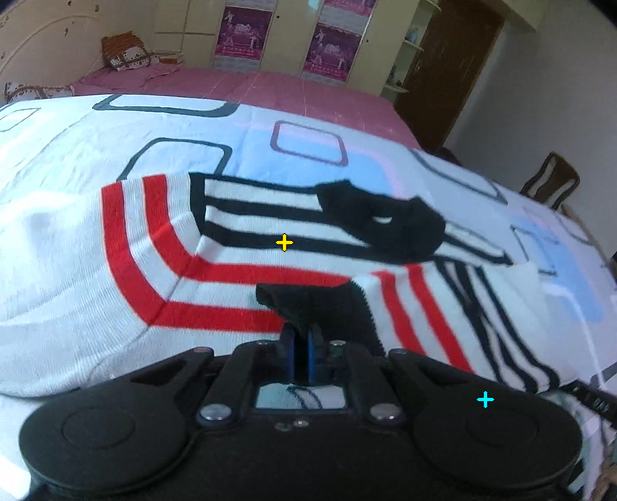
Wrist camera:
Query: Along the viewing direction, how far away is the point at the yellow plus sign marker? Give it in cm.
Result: 23.7
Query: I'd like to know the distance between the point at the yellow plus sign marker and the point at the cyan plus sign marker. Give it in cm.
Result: 19.8
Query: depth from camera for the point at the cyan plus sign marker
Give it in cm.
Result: 5.7
